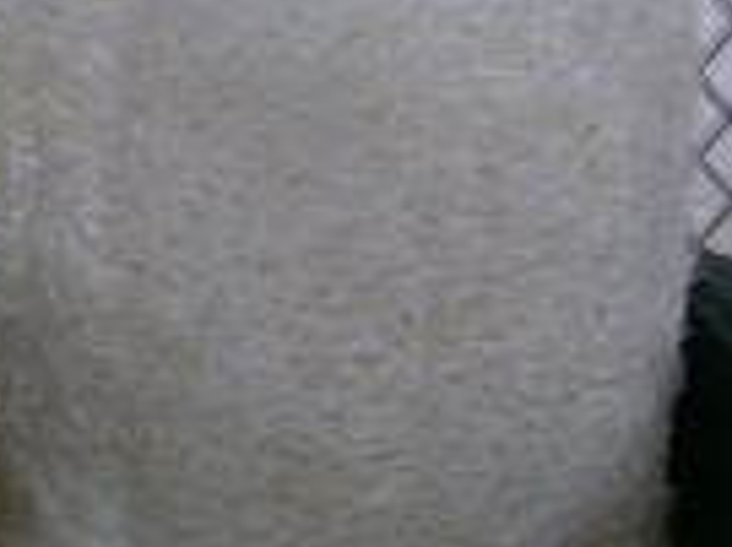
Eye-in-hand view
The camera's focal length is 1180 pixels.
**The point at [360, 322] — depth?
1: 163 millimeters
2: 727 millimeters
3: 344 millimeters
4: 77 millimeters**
4

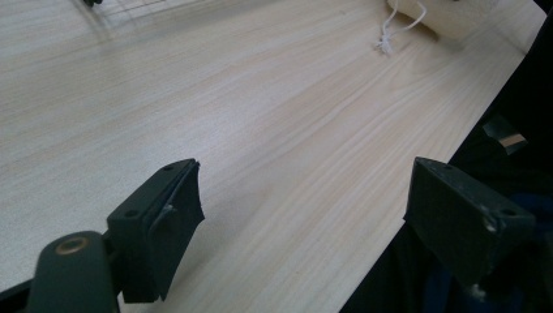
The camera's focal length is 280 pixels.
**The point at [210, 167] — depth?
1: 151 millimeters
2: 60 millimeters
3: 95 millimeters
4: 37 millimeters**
1

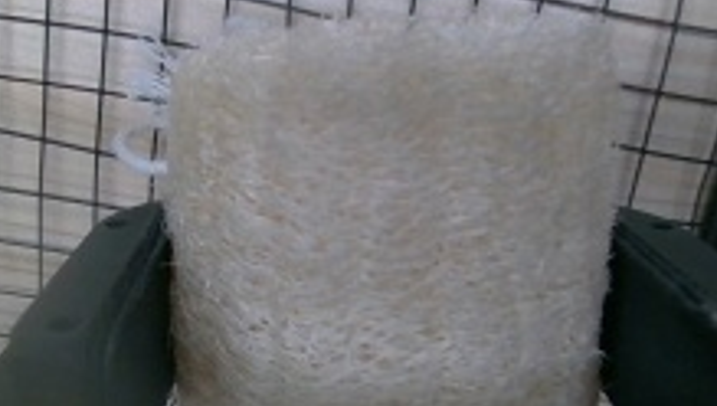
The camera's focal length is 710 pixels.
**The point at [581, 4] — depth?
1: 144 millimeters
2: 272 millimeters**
1

